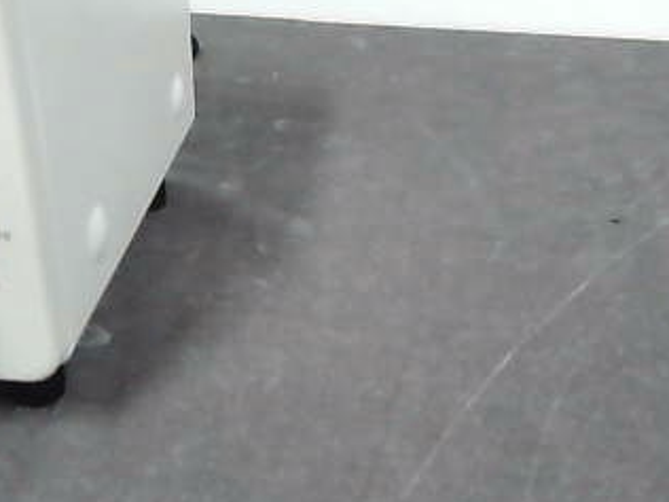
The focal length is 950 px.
Of the spot at pixel (600,257) and the spot at pixel (96,75), the one nearer the lens is the spot at pixel (96,75).
Of the spot at pixel (45,178) and the spot at pixel (627,331), the one in front from the camera's view is the spot at pixel (45,178).
The z-distance from the camera to the spot at pixel (568,293) is 39.5 centimeters.
From the viewpoint of this photo, the spot at pixel (608,380) is 34.4 centimeters away.
From the lens, the spot at pixel (22,204) is about 25.7 centimeters away.
The actual distance between the spot at pixel (600,257) and the spot at pixel (608,380) is close to 9.1 centimeters.
